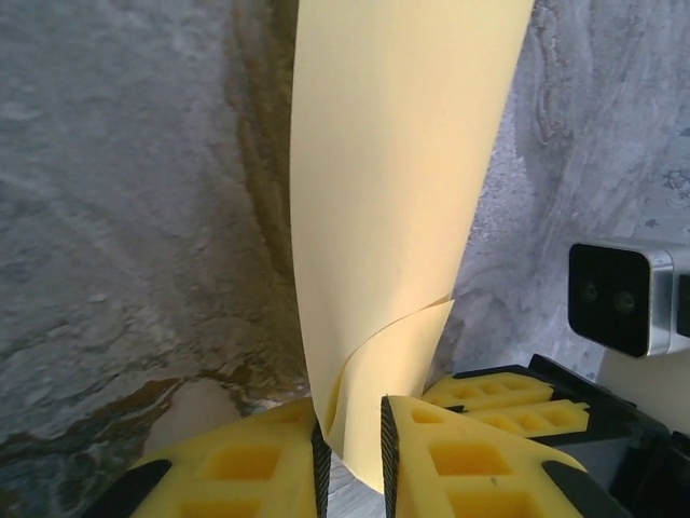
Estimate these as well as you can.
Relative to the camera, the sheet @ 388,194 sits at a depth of 9.9 cm.
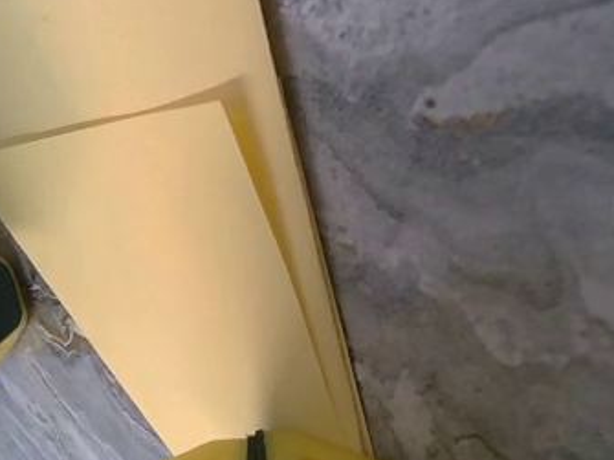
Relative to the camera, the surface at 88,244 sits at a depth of 10.9 cm.
